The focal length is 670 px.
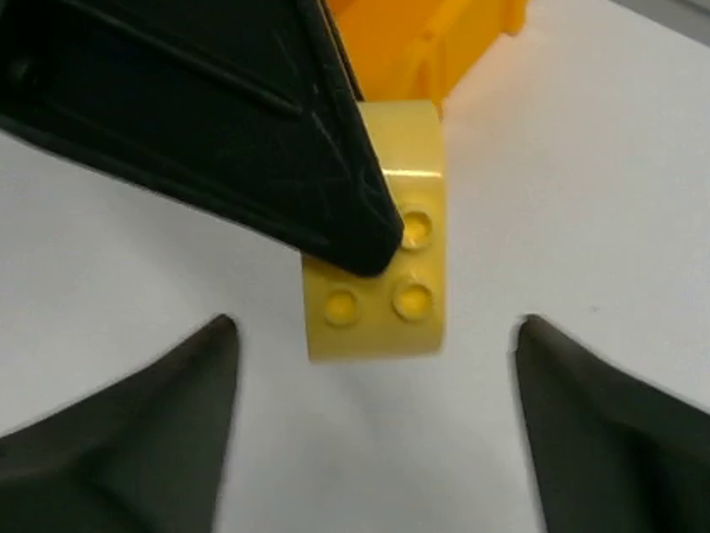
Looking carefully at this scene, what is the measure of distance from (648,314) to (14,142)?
0.399 m

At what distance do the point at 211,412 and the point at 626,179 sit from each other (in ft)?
0.966

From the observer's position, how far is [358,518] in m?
0.303

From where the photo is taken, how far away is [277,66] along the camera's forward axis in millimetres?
119

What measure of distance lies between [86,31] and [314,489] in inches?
9.73

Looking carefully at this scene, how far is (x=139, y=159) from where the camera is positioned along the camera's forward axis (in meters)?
0.119

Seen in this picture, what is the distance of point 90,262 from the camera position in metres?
0.386

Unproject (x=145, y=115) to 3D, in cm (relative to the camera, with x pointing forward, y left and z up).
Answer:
(11.9, 3.7, 2.7)

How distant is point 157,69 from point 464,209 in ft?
0.863

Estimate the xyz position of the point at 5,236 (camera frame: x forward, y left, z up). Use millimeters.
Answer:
(405, 209, 18)

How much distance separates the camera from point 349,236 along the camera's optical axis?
0.131 m

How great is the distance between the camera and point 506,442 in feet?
1.003

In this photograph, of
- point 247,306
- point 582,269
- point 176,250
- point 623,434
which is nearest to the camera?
point 623,434

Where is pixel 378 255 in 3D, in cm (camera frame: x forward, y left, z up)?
(13.2, -0.5, 0.2)

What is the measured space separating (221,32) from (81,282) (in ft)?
0.987

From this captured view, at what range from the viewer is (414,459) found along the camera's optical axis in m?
0.310

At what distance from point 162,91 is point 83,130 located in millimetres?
15

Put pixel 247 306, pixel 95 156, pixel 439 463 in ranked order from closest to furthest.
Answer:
1. pixel 95 156
2. pixel 439 463
3. pixel 247 306

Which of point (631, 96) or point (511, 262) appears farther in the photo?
point (631, 96)

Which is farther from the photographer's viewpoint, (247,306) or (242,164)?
(247,306)

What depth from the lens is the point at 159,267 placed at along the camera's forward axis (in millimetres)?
377

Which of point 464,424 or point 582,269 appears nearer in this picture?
point 464,424

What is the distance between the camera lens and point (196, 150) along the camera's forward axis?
12.2 centimetres
